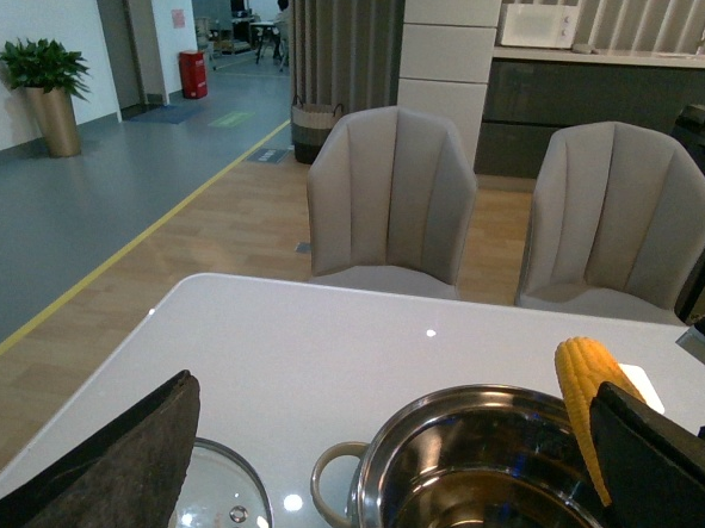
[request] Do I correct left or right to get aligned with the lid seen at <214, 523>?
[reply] Left.
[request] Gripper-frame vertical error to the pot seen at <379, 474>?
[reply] Down 22.8 centimeters.
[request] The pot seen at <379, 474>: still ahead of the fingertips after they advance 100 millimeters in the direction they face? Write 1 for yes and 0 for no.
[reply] 1
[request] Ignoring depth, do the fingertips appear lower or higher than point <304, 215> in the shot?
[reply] Lower.
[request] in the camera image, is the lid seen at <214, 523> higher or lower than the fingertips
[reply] Lower.
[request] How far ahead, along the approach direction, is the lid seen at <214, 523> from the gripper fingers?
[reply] 20.7 centimeters.
